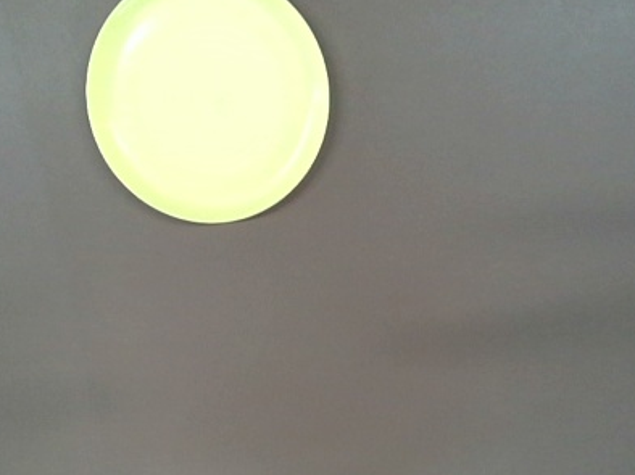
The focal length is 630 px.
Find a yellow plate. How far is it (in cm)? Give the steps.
Pixel: (205, 73)
Edge pixels: (86, 94), (327, 94)
Size in pixels = 327 - 86 = 241 px
True size ≈ 18.4 cm
Distance = focal length · true size / size in pixels = 630 · 18.4 / 241 = 48.1 cm
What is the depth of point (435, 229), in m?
0.517
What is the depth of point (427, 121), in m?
0.490
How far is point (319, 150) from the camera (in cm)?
49.8
